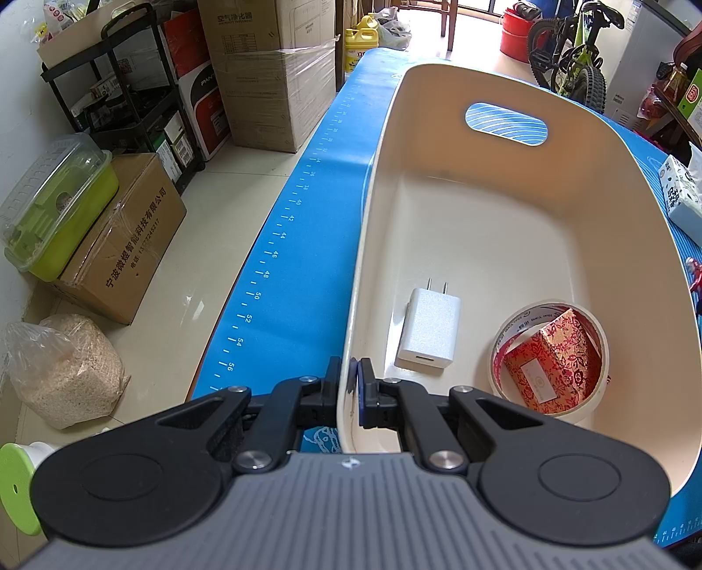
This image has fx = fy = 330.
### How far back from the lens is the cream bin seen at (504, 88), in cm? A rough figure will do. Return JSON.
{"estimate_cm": 22}

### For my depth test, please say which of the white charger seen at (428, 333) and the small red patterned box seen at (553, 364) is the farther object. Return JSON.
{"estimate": "white charger"}

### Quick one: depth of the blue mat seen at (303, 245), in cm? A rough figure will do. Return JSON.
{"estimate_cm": 27}

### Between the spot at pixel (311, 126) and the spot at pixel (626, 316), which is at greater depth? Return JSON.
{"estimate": "spot at pixel (311, 126)"}

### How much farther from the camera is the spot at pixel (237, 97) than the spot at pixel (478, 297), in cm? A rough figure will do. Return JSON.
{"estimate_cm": 59}

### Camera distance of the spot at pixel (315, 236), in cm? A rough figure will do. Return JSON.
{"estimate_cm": 27}

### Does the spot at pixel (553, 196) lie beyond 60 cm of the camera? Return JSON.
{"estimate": false}

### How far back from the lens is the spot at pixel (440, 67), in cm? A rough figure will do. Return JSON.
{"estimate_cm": 21}

